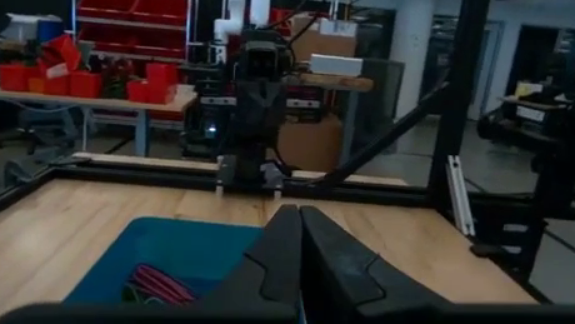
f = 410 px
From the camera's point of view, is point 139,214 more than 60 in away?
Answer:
no
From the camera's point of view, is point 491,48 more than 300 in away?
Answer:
no
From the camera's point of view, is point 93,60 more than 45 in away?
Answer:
yes
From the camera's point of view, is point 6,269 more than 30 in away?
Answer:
no
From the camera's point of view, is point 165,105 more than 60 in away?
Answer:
yes
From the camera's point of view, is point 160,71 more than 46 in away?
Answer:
yes
